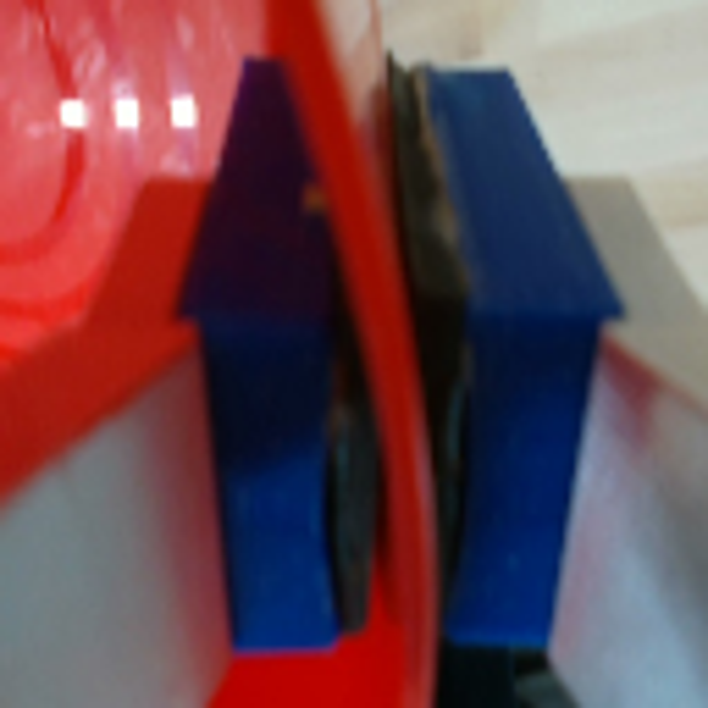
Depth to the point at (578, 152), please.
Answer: approximately 42.7 centimeters
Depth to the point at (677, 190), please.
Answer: approximately 43.6 centimeters
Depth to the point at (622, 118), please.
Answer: approximately 41.5 centimeters
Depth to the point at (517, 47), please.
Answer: approximately 39.7 centimeters
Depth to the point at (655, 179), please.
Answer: approximately 43.4 centimeters
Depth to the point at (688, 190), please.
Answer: approximately 43.6 centimeters
